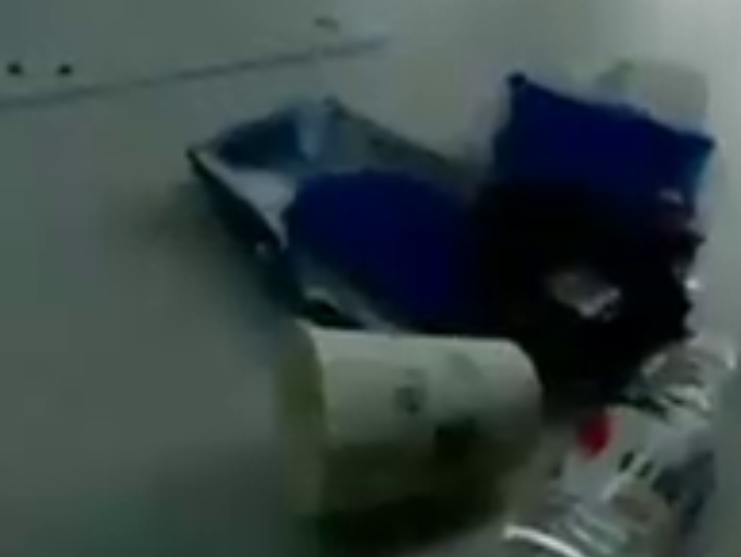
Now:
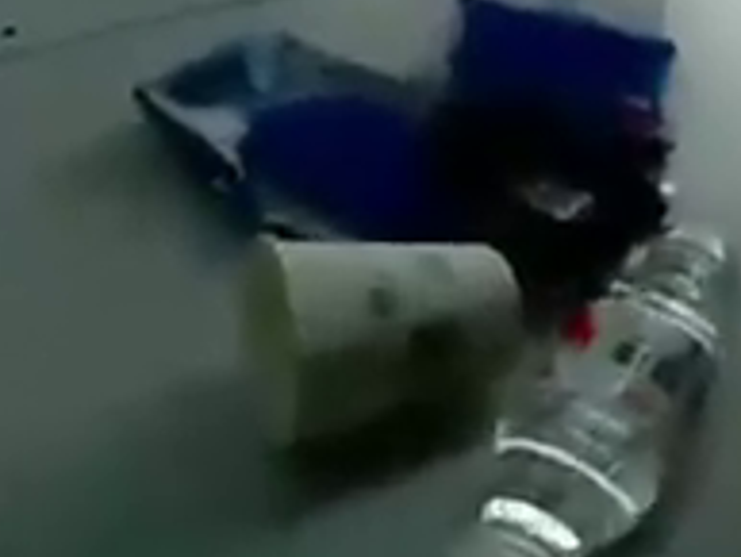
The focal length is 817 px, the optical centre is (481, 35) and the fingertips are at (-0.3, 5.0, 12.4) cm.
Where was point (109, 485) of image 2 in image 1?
[135, 539]
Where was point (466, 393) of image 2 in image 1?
[480, 486]
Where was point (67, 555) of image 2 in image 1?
out of view
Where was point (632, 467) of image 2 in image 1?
out of view
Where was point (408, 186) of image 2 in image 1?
[445, 268]
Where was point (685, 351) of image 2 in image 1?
[688, 462]
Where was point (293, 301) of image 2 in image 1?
[326, 393]
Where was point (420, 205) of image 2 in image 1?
[454, 288]
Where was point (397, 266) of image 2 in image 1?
[426, 363]
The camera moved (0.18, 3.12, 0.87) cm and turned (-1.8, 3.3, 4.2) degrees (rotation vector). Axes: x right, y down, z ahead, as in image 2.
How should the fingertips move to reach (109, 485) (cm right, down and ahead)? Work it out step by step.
In image 1: (135, 539)
Lens distortion: too large to triangulate
Depth by eye ≈ 23.2 cm
Right of the camera ≈ -13.0 cm
Down from the camera ≈ 15.7 cm
From the fingertips = (right, down, depth) - fingertips = (-13.0, 15.7, 23.2) - (-0.3, 5.0, 12.4) = (-12.7, 10.7, 10.8) cm
If I closed now, would that point be between the fingertips? no
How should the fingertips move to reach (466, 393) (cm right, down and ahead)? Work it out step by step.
In image 1: (480, 486)
Lens distortion: too large to triangulate
Depth by eye ≈ 28.5 cm
Right of the camera ≈ -0.6 cm
Down from the camera ≈ 13.4 cm
From the fingertips = (right, down, depth) - fingertips = (-0.6, 13.4, 28.5) - (-0.3, 5.0, 12.4) = (-0.3, 8.4, 16.1) cm
If I closed now, would that point be between the fingertips? no
